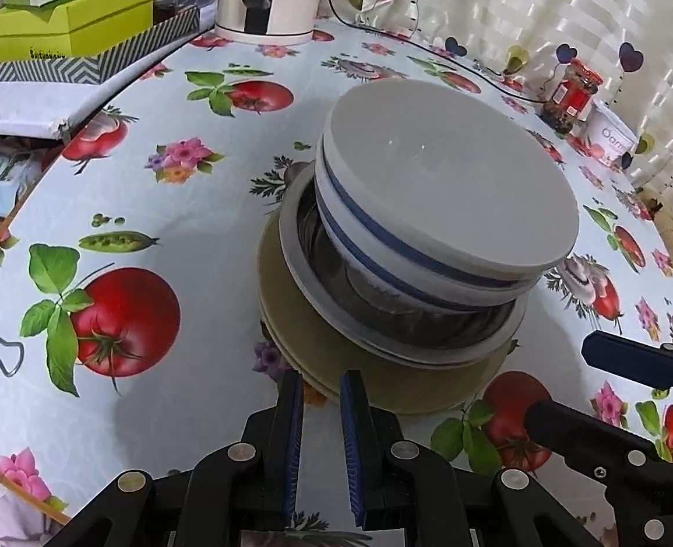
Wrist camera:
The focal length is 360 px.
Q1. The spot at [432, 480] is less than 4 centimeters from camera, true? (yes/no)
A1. no

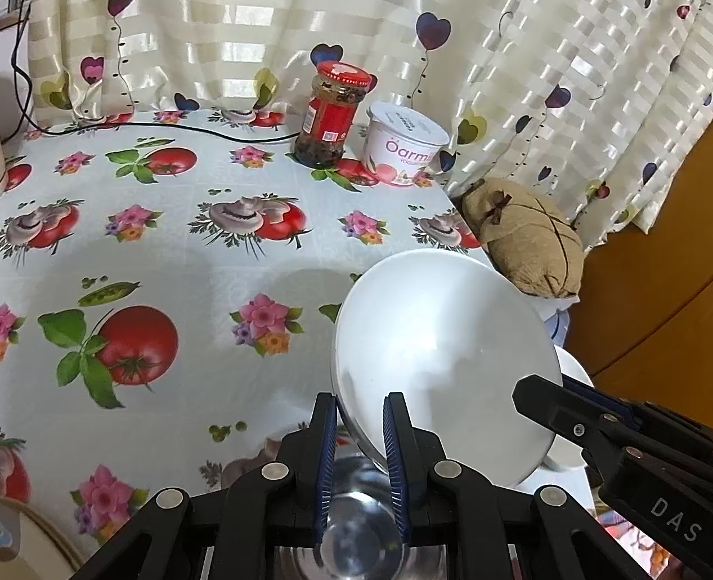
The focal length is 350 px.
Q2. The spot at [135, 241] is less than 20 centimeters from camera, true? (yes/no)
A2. no

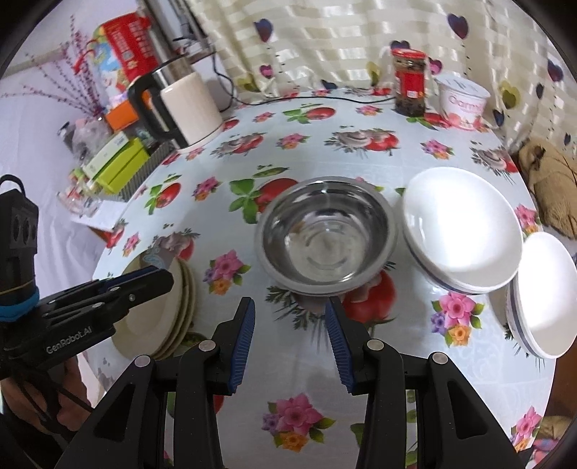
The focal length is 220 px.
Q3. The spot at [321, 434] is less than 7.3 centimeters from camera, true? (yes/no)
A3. no

